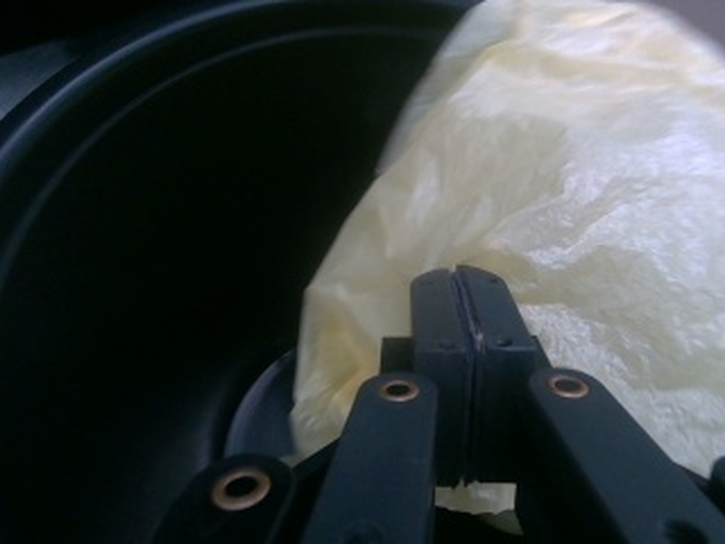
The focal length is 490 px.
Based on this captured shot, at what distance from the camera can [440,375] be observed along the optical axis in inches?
3.07

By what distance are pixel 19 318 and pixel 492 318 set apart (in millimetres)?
117

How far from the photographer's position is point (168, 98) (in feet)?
0.55

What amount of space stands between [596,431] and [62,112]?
15.5cm

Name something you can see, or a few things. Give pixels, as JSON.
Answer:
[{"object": "bucket", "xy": [98, 282]}, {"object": "yellow bag", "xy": [655, 227]}]

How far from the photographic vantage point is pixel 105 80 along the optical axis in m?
0.15

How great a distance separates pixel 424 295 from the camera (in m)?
0.10

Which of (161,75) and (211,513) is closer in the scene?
(211,513)

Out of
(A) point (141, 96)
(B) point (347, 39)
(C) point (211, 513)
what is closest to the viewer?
(C) point (211, 513)

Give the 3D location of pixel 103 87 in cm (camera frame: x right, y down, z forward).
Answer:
(-7.6, -5.4, 15.1)

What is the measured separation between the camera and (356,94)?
20.7 cm

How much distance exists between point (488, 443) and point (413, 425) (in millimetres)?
24

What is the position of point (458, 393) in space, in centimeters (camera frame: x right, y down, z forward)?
(1.6, 1.9, 7.8)

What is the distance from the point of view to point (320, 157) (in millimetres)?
219

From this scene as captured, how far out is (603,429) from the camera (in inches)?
2.33

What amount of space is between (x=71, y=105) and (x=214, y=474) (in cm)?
12.8

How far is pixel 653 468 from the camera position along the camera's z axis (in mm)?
52

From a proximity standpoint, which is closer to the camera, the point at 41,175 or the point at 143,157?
the point at 41,175
